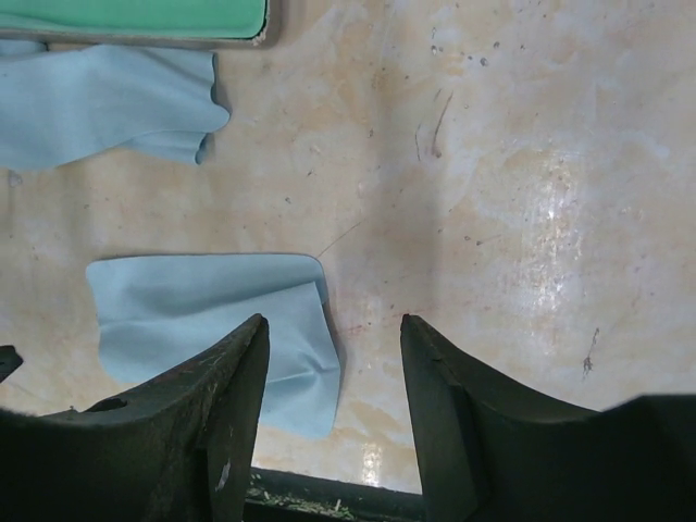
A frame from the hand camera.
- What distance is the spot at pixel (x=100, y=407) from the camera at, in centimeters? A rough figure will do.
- about 7 cm
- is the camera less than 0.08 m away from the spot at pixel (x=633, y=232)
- no
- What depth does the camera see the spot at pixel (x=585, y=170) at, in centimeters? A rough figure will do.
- about 18 cm
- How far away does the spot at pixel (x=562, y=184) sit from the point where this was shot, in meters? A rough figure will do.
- about 0.18 m
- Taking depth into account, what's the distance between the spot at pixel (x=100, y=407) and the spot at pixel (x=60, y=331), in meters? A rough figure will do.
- about 0.23 m
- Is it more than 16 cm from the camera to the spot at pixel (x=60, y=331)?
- yes
